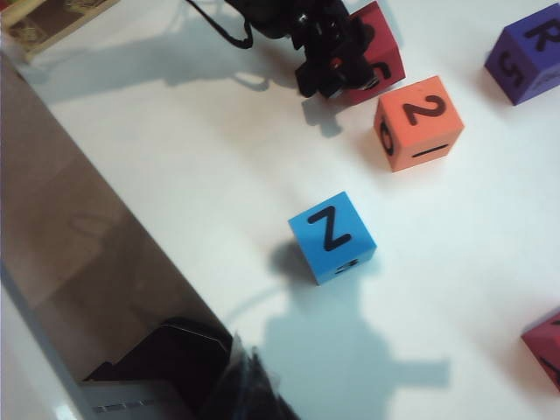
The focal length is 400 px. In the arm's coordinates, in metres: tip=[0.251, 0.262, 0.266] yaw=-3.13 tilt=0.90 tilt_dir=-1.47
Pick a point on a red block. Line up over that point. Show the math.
Red block: pixel (543, 339)
Where the gripper would land: (308, 354)
Error right in the picture ≈ 0.163 m
Error up in the picture ≈ 0.013 m
Picture right, in the arm's axes = (cos(yaw), sin(yaw)) = (cos(-3.13), sin(-3.13)) = (-1.000, -0.012)
Picture up, in the arm's axes = (-sin(yaw), cos(yaw)) = (0.012, -1.000)
Move = error right · picture right + error up · picture up = 0.163 · (-1.000, -0.012) + 0.013 · (0.012, -1.000) = (-0.163, -0.015) m
Target = tip + move = (0.251, 0.262) + (-0.163, -0.015) = (0.088, 0.247) m
Length of the move = √((-0.163)² + (-0.015)²) = 0.164 m
Lined up before moving (within 0.02 m)? 0.164 ≥ 0.02, so no
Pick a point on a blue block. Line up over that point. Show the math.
Blue block: pixel (335, 241)
Where the gripper would land: (308, 354)
Error right in the picture ≈ 0.023 m
Error up in the picture ≈ 0.079 m
Picture right, in the arm's axes = (cos(yaw), sin(yaw)) = (cos(-3.13), sin(-3.13)) = (-1.000, -0.012)
Picture up, in the arm's axes = (-sin(yaw), cos(yaw)) = (0.012, -1.000)
Move = error right · picture right + error up · picture up = 0.023 · (-1.000, -0.012) + 0.079 · (0.012, -1.000) = (-0.022, -0.079) m
Target = tip + move = (0.251, 0.262) + (-0.022, -0.079) = (0.229, 0.183) m
Length of the move = √((-0.022)² + (-0.079)²) = 0.082 m
Lined up before moving (within 0.02 m)? 0.082 ≥ 0.02, so no
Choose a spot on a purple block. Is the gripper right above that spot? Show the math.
Purple block: pixel (523, 60)
Where the gripper would land: (308, 354)
Error right in the picture ≈ 0.178 m
Error up in the picture ≈ 0.229 m
Picture right, in the arm's axes = (cos(yaw), sin(yaw)) = (cos(-3.13), sin(-3.13)) = (-1.000, -0.012)
Picture up, in the arm's axes = (-sin(yaw), cos(yaw)) = (0.012, -1.000)
Move = error right · picture right + error up · picture up = 0.178 · (-1.000, -0.012) + 0.229 · (0.012, -1.000) = (-0.175, -0.231) m
Target = tip + move = (0.251, 0.262) + (-0.175, -0.231) = (0.076, 0.031) m
Length of the move = √((-0.175)² + (-0.231)²) = 0.290 m
Lined up (within 0.02 m)? 0.290 ≥ 0.02, so no
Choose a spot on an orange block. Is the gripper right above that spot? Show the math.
Orange block: pixel (418, 126)
Where the gripper would land: (308, 354)
Error right in the picture ≈ 0.089 m
Error up in the picture ≈ 0.170 m
Picture right, in the arm's axes = (cos(yaw), sin(yaw)) = (cos(-3.13), sin(-3.13)) = (-1.000, -0.012)
Picture up, in the arm's axes = (-sin(yaw), cos(yaw)) = (0.012, -1.000)
Move = error right · picture right + error up · picture up = 0.089 · (-1.000, -0.012) + 0.170 · (0.012, -1.000) = (-0.087, -0.171) m
Target = tip + move = (0.251, 0.262) + (-0.087, -0.171) = (0.164, 0.091) m
Length of the move = √((-0.087)² + (-0.171)²) = 0.192 m
Lined up (within 0.02 m)? 0.192 ≥ 0.02, so no
